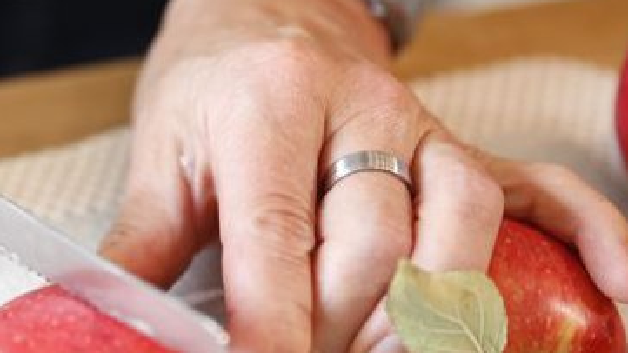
How far away does the serrated knife blade sit from the point where this was shot?
(A) 0.234m
(B) 0.471m
Answer:
B
How far away does the silver wedding ring sit from the point where this was shot?
(A) 0.511m
(B) 1.000m
Answer:
A
How far away does the spot at [581, 265] sit from the point where this was shot?
(A) 0.516m
(B) 0.905m
Answer:
A
How far away does the spot at [291, 329] sit from the point where this was shot?
(A) 0.474m
(B) 0.774m
(C) 0.291m
Answer:
A
How far away does the spot at [265, 287] sit from the point where this was shot?
(A) 0.479m
(B) 0.258m
Answer:
A
How far away does the spot at [145, 345] sit from the point where this was shot?
(A) 0.462m
(B) 0.158m
(C) 0.270m
Answer:
A
Distance between the spot at [265, 287] and the silver wedding ring at [366, 164] please
(A) 0.021m
(B) 0.014m
(C) 0.051m
(D) 0.033m
Answer:
C
